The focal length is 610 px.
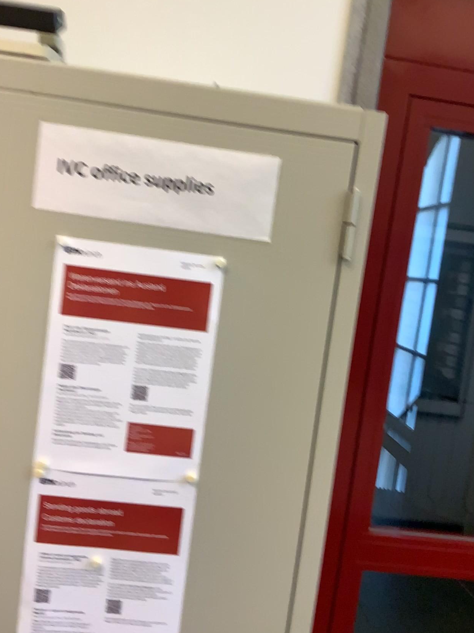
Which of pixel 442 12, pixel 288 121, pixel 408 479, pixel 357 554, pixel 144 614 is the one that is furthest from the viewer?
pixel 408 479

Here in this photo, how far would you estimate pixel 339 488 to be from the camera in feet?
4.70

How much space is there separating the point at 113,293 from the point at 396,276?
86 centimetres

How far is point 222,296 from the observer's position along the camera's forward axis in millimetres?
780

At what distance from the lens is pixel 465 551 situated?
1.47 m

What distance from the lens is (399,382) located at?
14.3 ft

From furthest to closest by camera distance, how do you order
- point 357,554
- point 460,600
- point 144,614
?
point 460,600, point 357,554, point 144,614

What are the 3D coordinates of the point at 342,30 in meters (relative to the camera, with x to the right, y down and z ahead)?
(0.22, -0.60, 1.28)

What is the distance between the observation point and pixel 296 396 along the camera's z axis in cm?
80

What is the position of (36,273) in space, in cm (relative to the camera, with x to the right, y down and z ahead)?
(-25, -5, 76)

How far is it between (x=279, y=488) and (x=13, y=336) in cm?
40

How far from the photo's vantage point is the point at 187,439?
0.79 m

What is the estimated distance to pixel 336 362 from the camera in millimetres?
800

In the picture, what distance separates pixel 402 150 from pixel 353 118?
654 millimetres

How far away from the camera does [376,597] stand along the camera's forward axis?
10.9ft

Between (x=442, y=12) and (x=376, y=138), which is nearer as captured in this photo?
(x=376, y=138)

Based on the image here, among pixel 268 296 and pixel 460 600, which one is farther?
pixel 460 600

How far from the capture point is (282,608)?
83 centimetres

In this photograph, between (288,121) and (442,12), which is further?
(442,12)

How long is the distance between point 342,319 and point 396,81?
0.81 metres

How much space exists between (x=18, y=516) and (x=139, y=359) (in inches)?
10.1

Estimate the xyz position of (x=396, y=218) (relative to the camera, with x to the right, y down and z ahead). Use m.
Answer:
(0.37, -0.22, 1.40)

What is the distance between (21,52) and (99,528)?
2.06ft
